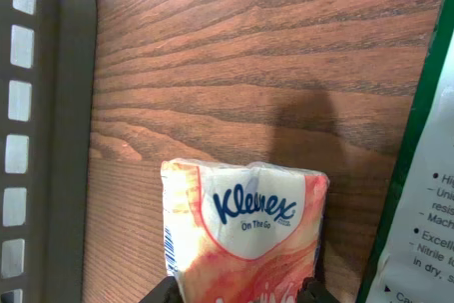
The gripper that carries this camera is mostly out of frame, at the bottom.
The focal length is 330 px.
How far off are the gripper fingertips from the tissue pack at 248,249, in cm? 2.0 centimetres
